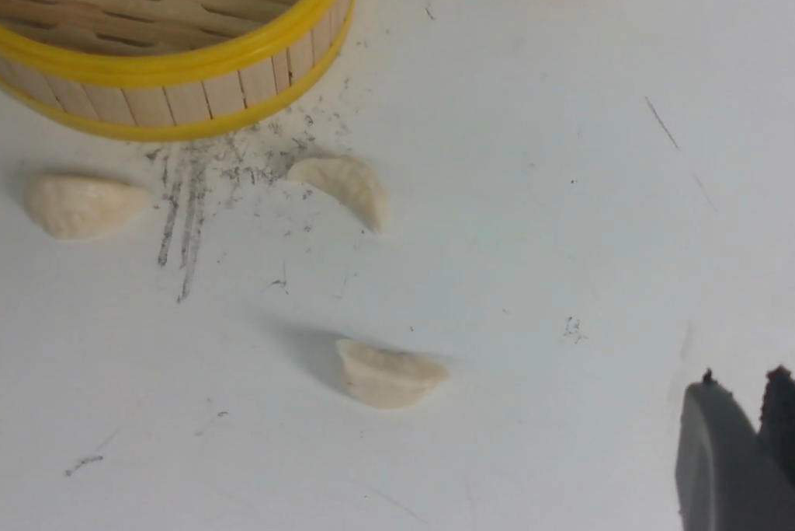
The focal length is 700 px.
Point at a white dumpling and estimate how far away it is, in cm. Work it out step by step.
Position in the image: (78, 205)
Opposite edges: (84, 239), (86, 177)
Span in pixels = √((86 - 84)² + (239 - 177)²) = 62 px
Actual span ≈ 3.3 cm
Distance from the camera = focal length · actual span / span in pixels = 700 · 3.3 / 62 = 37.3 cm
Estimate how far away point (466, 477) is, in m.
0.357
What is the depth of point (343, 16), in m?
0.410
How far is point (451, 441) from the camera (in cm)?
36.2
